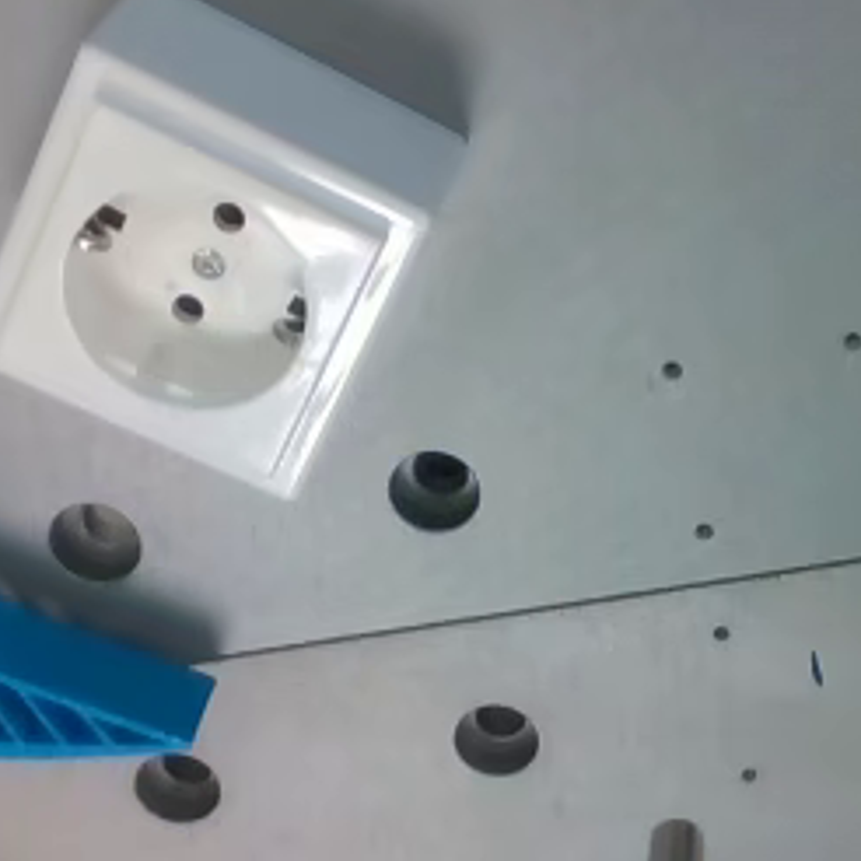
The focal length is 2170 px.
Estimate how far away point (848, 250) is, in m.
0.407
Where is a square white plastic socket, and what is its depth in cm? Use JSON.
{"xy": [229, 204], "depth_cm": 36.7}
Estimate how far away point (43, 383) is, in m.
0.364
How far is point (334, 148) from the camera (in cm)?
35.7
